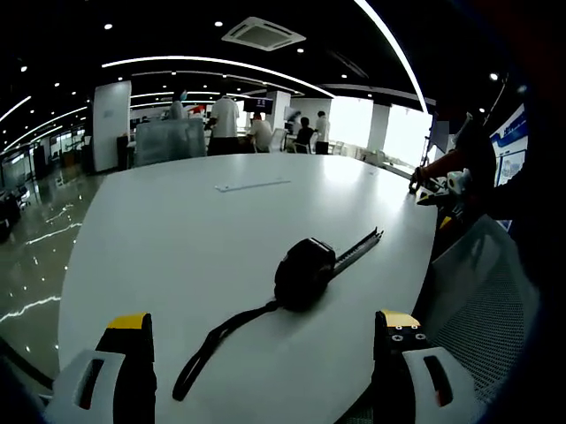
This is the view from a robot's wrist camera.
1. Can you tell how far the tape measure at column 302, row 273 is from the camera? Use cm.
21.6 cm from the camera.
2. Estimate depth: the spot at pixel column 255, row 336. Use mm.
That's 186 mm.
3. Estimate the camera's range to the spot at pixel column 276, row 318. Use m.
About 0.211 m from the camera.
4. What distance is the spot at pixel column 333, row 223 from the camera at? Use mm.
Approximately 431 mm.
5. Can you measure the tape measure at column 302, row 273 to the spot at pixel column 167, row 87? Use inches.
About 279.7 in apart.
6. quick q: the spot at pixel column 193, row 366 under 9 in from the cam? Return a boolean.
true
